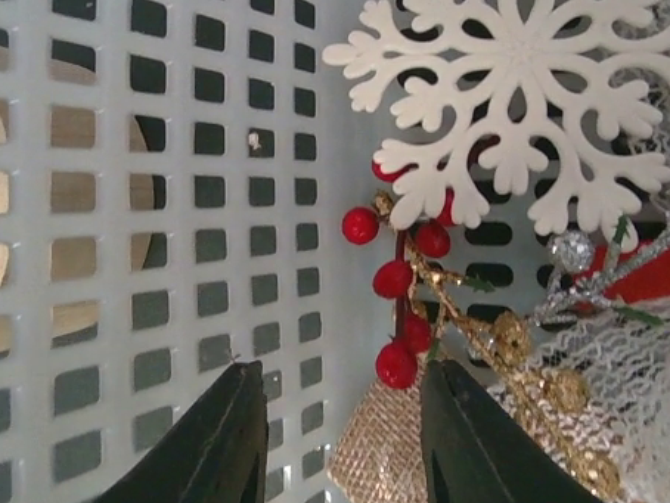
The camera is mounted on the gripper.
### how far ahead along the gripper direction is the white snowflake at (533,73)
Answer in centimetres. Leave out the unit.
4.7

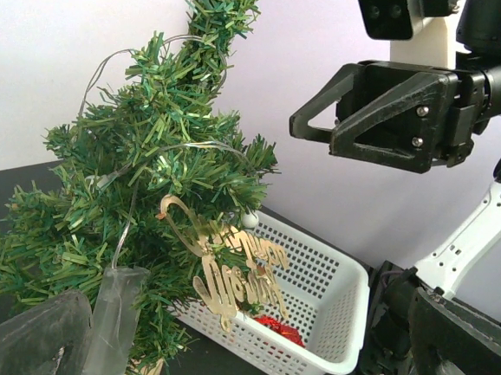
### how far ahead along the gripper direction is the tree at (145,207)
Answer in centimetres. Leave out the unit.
15.6

